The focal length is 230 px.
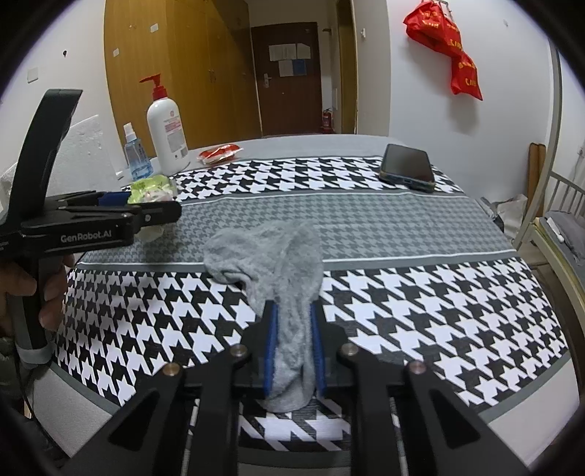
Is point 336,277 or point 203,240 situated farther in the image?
point 203,240

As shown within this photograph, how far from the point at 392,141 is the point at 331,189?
0.295 metres

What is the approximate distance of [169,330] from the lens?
12.6cm

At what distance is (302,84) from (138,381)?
12.860ft

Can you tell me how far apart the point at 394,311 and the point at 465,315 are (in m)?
0.055

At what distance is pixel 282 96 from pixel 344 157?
3605 mm

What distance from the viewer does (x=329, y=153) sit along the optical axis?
0.352 m

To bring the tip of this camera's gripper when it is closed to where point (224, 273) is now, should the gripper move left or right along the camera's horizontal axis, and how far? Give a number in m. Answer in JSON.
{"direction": "left", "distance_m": 0.049}

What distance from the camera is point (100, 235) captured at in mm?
93

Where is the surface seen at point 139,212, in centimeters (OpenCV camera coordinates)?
(-10.8, -2.5, 12.9)

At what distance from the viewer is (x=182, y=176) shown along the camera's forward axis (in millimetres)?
337

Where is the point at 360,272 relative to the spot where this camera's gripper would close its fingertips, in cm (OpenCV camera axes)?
(4.7, -2.0, 2.5)

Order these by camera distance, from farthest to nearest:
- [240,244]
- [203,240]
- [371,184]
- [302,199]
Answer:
[371,184] > [302,199] > [203,240] > [240,244]

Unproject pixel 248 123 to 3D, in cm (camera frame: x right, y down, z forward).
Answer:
(-60.8, -174.3, 271.7)

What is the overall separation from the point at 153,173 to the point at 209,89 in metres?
1.664

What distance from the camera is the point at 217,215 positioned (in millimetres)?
223

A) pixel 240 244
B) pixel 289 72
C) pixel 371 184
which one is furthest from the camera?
pixel 289 72

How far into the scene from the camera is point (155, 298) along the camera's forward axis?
0.482ft

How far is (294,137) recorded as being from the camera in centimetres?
44.2

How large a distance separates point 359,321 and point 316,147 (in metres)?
0.344

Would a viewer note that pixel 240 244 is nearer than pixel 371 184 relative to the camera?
Yes

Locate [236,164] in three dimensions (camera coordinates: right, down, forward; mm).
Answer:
(-93, -138, 340)

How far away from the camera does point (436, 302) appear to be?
0.414ft

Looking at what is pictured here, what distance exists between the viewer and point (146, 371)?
0.335 ft

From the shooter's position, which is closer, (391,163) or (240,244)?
(240,244)

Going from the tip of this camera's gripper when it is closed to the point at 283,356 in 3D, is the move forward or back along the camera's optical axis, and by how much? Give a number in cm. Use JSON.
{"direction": "back", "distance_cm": 3.5}

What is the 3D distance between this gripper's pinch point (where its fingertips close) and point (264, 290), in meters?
0.022
